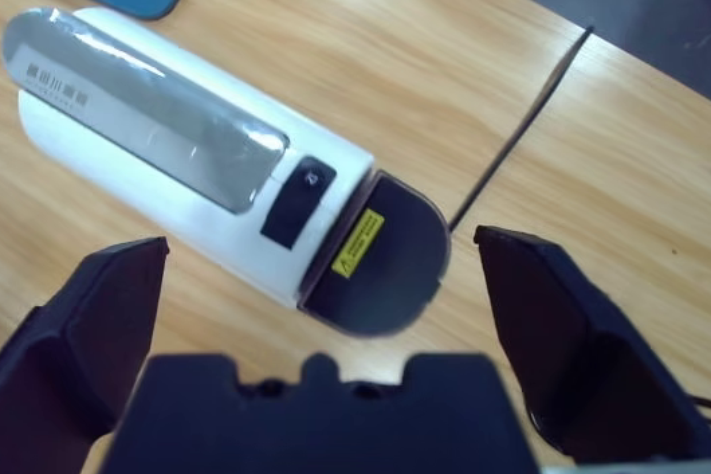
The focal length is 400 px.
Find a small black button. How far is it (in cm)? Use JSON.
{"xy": [297, 200], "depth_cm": 20.4}
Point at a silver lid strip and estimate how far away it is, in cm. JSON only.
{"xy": [134, 101], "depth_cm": 20.9}
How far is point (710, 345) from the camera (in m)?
0.394
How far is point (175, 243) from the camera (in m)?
0.427
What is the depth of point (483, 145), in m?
0.425
